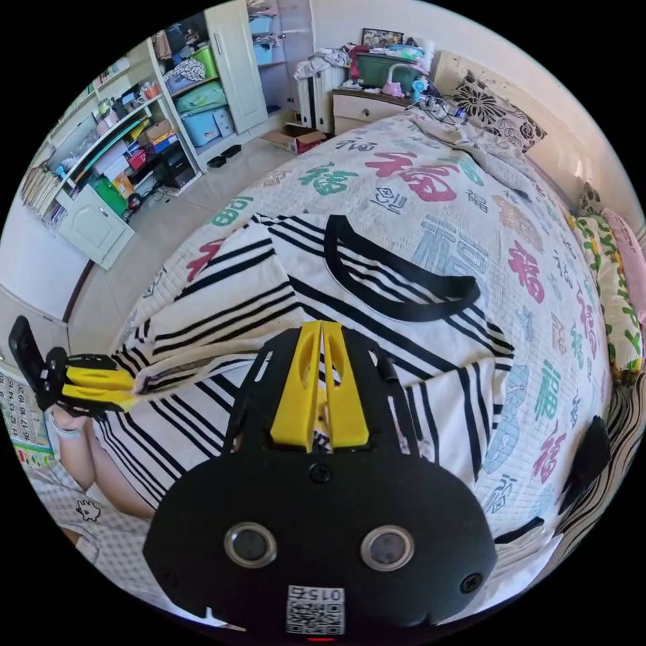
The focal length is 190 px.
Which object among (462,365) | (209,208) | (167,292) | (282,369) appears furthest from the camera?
(209,208)

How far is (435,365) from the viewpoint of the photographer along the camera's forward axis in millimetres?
191

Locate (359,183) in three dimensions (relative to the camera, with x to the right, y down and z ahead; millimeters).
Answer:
(67, -260, 285)

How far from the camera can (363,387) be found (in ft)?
0.243

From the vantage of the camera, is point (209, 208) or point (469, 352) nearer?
point (469, 352)

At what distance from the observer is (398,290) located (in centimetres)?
21.6

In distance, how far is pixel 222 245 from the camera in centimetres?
24.7

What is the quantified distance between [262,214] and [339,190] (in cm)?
14.1

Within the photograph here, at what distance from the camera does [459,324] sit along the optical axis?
20.3cm

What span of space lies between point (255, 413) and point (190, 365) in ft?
0.650

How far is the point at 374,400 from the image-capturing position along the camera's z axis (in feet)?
0.226

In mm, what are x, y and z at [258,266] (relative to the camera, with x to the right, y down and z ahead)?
(-88, -80, 241)

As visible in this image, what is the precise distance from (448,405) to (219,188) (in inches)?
64.69

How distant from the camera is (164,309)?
0.743 ft

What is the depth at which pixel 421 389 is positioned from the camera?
18.4 cm

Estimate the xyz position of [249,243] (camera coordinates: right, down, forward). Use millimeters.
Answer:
(-109, -121, 250)

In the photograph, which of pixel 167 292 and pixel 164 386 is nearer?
pixel 164 386

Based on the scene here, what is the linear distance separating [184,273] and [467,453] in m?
0.474

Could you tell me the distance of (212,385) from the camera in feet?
0.643

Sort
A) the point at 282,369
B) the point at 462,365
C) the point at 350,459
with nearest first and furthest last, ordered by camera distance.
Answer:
the point at 350,459
the point at 282,369
the point at 462,365

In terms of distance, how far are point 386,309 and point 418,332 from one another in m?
0.046

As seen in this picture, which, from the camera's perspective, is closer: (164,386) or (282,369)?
(282,369)

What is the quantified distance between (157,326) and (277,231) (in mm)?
233
